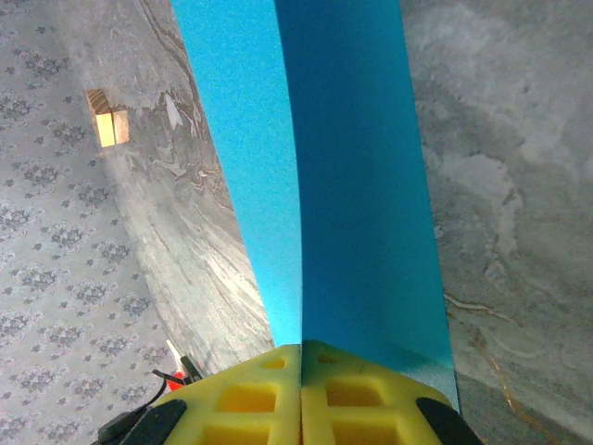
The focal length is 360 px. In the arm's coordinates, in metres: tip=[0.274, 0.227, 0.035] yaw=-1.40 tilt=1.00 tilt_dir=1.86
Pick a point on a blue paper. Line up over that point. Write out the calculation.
Blue paper: at (324, 185)
Where the gripper would land: (365, 323)
Offset right in the image ≈ 0.000 m
Offset up in the image ≈ 0.048 m
Image right, in the arm's axes = (cos(yaw), sin(yaw)) = (cos(-1.40), sin(-1.40)) = (0.170, -0.985)
Image up, in the arm's axes = (-sin(yaw), cos(yaw)) = (0.985, 0.170)
Move = offset right × image right + offset up × image up = 0.000 × (0.170, -0.985) + 0.048 × (0.985, 0.170) = (0.047, 0.008) m
New position = tip + move = (0.274, 0.227) + (0.047, 0.008) = (0.321, 0.235) m
Length of the move = √(0.047² + 0.008²) = 0.048 m
Lined up before the move (within 0.02 m)? 0.048 ≥ 0.02, so no
